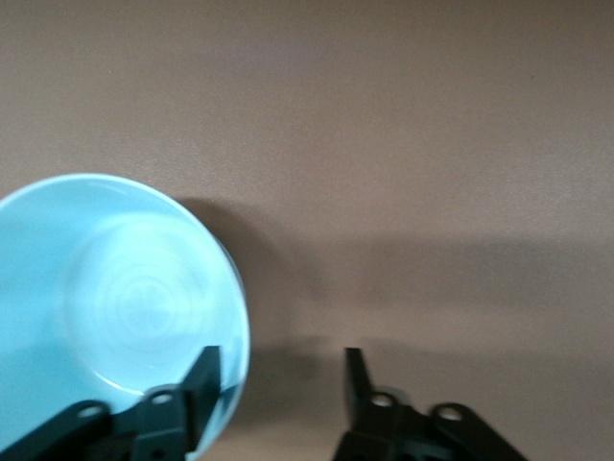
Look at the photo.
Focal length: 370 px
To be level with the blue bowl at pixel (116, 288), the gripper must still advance 1.7 cm.
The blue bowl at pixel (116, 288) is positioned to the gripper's left.
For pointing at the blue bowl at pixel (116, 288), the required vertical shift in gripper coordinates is up.
